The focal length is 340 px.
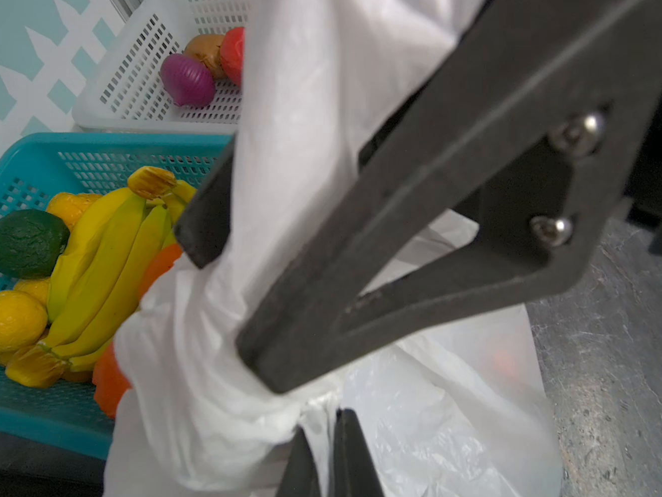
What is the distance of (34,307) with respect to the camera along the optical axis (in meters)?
0.330

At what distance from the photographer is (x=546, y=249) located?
0.227 ft

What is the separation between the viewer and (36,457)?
34.3cm

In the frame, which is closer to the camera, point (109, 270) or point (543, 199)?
point (543, 199)

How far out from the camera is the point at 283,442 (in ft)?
0.270

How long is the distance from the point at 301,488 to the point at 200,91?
1.673 ft

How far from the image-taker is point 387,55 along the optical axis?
5.2 cm

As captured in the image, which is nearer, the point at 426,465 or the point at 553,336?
the point at 426,465

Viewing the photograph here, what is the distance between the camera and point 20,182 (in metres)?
0.388

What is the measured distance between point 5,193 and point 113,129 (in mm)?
140

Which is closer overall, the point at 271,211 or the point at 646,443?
the point at 271,211

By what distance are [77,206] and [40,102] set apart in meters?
0.147

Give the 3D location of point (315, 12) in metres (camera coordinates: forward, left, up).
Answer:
(0.051, 0.002, 0.034)

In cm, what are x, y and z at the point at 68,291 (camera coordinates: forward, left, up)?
(34.8, 27.2, -4.1)

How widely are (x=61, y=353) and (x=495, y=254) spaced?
361mm

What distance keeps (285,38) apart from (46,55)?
542 mm

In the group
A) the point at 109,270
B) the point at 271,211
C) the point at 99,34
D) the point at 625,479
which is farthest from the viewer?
the point at 99,34

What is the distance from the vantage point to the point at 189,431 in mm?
78

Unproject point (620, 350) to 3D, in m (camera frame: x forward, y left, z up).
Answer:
(0.299, -0.253, -0.083)

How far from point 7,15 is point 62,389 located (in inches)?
15.43

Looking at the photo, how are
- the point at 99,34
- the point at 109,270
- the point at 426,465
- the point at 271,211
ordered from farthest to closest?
the point at 99,34 > the point at 109,270 > the point at 426,465 > the point at 271,211

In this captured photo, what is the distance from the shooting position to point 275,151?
0.059 m

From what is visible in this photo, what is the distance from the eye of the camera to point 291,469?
0.070 metres
